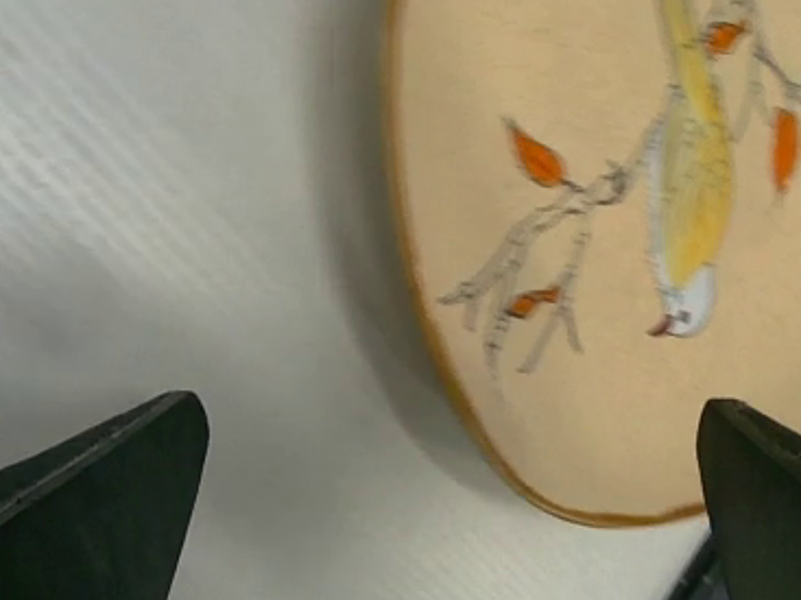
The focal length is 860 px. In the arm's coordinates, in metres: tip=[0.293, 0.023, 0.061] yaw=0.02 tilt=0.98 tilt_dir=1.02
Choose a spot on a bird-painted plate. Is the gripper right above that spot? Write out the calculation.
Bird-painted plate: pixel (649, 62)
Going straight down, the gripper lands at: (319, 376)
Error right in the picture ≈ 0.090 m
Error up in the picture ≈ 0.075 m
Picture right, in the arm's axes = (cos(yaw), sin(yaw)) = (cos(0.02), sin(0.02)) = (1.000, 0.020)
Picture up, in the arm's axes = (-sin(yaw), cos(yaw)) = (-0.020, 1.000)
Move = error right × picture right + error up × picture up = 0.090 × (1.000, 0.020) + 0.075 × (-0.020, 1.000) = (0.088, 0.077) m
Goal = tip + move = (0.293, 0.023) + (0.088, 0.077) = (0.381, 0.100) m
Length of the move = √(0.088² + 0.077²) = 0.117 m
Lined up (within 0.02 m)? 0.117 ≥ 0.02, so no
